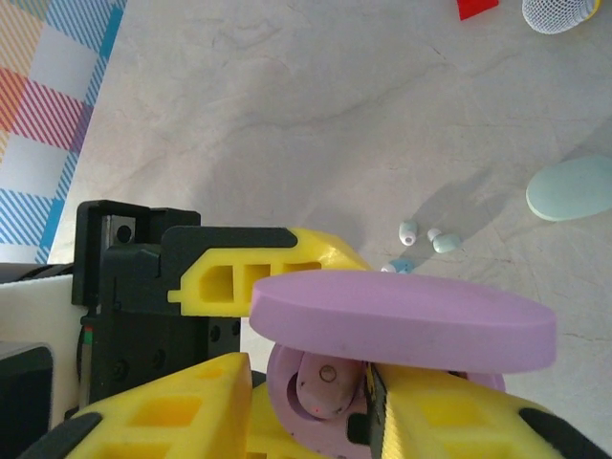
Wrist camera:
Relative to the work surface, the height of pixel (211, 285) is 25.6 cm.
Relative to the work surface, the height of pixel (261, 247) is 25.3 cm.
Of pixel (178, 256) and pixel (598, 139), pixel (178, 256) is higher.
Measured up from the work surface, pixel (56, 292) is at 27.3 cm.
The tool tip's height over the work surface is 25.4 cm.
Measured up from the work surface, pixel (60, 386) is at 26.8 cm.
